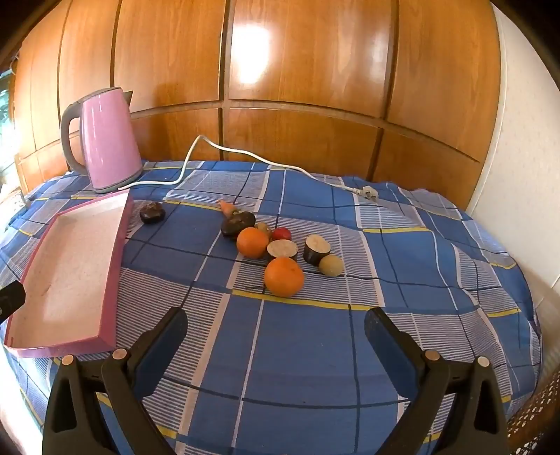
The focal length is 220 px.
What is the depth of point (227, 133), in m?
0.475
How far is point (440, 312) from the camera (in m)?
0.206
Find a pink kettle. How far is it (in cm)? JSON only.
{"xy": [113, 163], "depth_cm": 35.1}
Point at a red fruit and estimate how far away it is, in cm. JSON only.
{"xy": [280, 232], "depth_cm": 27.4}
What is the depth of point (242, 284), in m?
0.229
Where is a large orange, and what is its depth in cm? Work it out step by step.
Position in the image: (282, 274)
Endpoints: (271, 261), (295, 293)
Size in the image = √((295 − 271)² + (293 − 261)²) = 40 px
Real size ≈ 3.9 cm
Distance from the camera = focal length × real size / size in the image = 220 × 3.9 / 40 = 21.4 cm
